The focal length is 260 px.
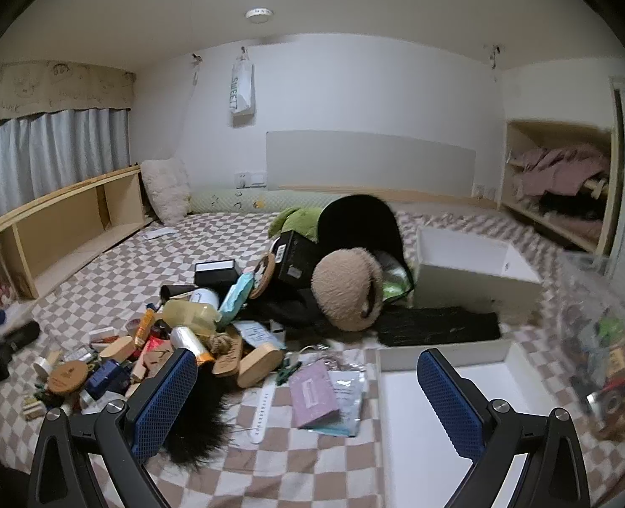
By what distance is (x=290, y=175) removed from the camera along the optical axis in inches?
51.53

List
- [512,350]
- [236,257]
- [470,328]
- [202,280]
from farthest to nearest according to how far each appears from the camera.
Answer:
[236,257] → [202,280] → [470,328] → [512,350]

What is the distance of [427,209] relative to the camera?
122.9 centimetres

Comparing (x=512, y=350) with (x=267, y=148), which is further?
(x=267, y=148)

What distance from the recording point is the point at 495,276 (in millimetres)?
438

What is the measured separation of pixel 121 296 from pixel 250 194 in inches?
32.98

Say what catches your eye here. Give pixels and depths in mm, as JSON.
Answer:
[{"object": "flat black case", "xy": [437, 325], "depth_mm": 449}, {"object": "black tuft", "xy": [199, 420], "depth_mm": 288}, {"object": "green plush", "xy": [300, 220], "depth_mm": 594}, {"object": "pink booklet", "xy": [313, 392], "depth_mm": 325}, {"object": "empty white box", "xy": [416, 428], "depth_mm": 275}]

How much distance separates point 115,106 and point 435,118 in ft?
5.793

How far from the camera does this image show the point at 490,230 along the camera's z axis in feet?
3.279

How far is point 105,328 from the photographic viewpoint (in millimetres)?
432

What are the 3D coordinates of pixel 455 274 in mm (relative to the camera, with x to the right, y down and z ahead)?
(291, 37, 470)

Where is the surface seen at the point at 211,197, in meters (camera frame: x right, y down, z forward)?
(-0.519, -0.300, 1.248)

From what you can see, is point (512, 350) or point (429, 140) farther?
point (429, 140)

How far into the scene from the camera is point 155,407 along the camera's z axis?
0.212ft

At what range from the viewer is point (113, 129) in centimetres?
102.1

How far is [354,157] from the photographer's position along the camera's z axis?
49.72 inches

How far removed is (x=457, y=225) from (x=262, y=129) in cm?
105.7

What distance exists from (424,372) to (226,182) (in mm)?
1409
